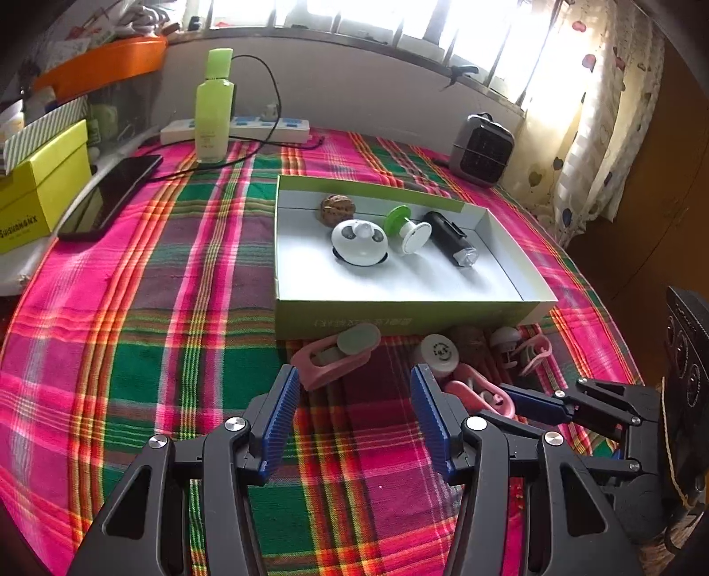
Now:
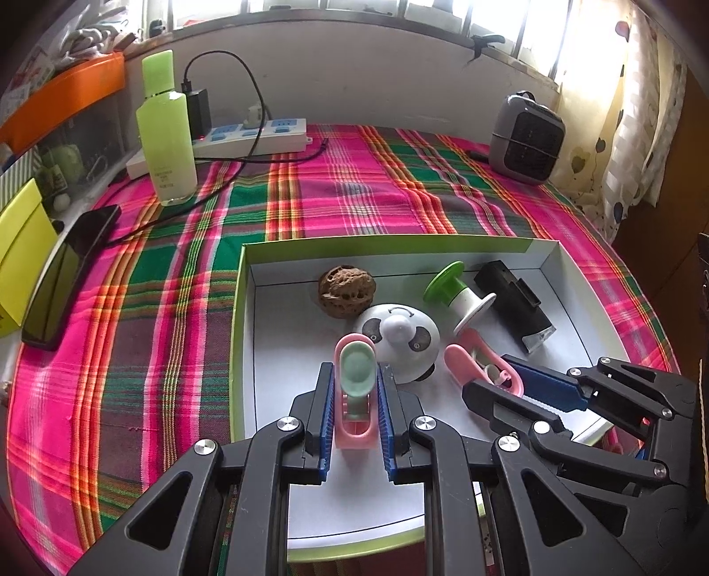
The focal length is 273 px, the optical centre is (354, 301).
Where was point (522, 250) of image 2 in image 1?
[457, 210]
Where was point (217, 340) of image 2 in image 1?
[250, 230]
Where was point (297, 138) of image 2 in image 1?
[302, 133]
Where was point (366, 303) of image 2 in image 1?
[348, 216]
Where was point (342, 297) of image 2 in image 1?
[336, 208]
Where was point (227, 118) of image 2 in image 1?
[241, 112]
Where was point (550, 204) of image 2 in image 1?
[496, 200]
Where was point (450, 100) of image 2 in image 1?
[425, 119]
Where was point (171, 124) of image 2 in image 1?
[222, 102]
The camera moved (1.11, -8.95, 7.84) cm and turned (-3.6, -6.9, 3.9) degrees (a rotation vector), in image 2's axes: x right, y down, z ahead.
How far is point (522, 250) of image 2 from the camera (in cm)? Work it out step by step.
Match in image 1: (457, 210)
Lens distortion: too large to triangulate
Estimated depth ≈ 18.1 cm
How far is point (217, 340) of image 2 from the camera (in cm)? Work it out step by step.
Match in image 1: (250, 230)
Lens distortion: too large to triangulate
Estimated depth ≈ 13.8 cm
